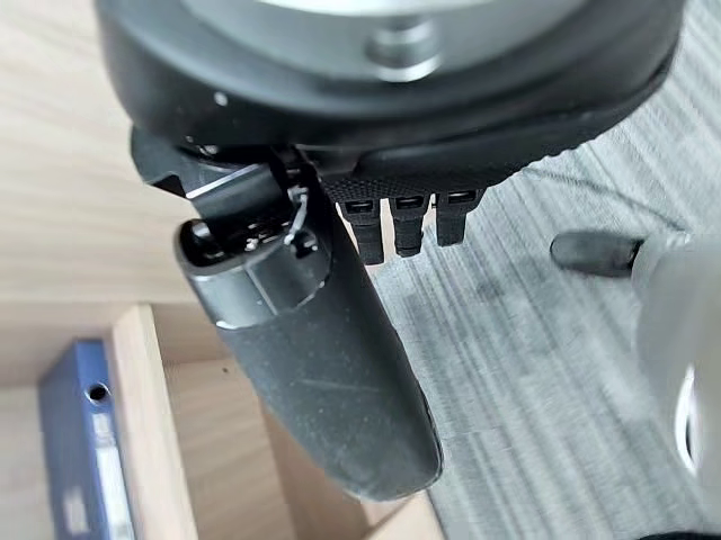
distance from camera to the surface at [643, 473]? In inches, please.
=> 19.9 in
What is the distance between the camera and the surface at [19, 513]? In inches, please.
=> 18.2 in
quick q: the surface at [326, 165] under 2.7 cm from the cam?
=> nope
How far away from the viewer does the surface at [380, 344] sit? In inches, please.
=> 2.5 in
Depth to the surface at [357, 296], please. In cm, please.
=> 6.0 cm
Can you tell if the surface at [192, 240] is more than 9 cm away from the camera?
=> nope
